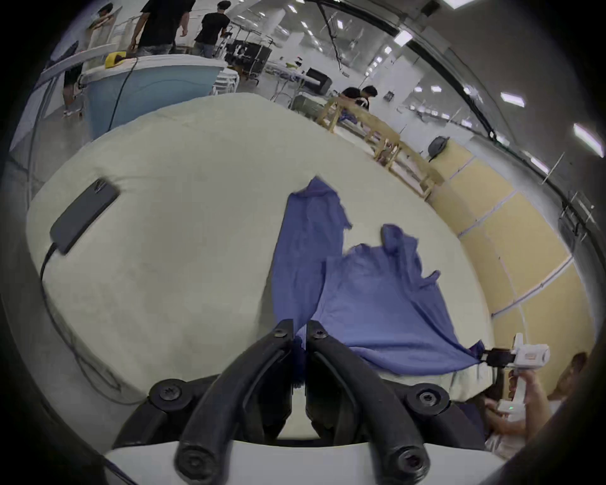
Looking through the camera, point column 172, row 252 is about 20.4 centimetres away.
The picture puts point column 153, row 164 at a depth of 25.6 centimetres.
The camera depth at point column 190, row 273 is 20.4 centimetres.
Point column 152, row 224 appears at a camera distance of 20.8 centimetres.
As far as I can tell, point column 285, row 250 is 29.1 centimetres from the camera.
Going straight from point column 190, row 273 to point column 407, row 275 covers 45.6 centimetres.
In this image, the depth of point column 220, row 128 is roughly 41.9 centimetres.
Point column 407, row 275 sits 39.8 centimetres from the camera.
